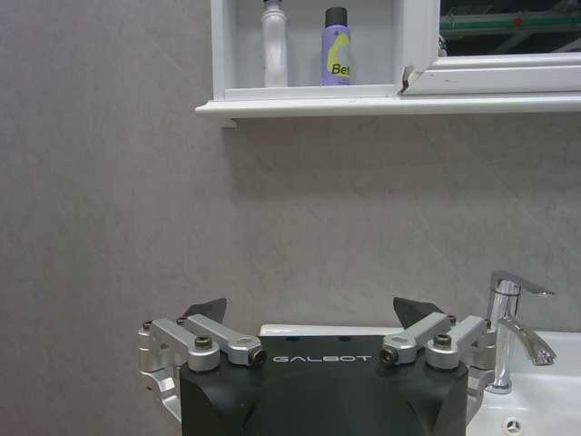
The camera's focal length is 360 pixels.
The spot at pixel [475, 188] is at a depth of 60.5 centimeters.
The spot at pixel [56, 364] is at a depth of 72.6 centimeters.
The spot at pixel [536, 219] is at a depth of 60.3 centimeters.
The spot at pixel [201, 119] is at a depth of 58.6 centimeters.
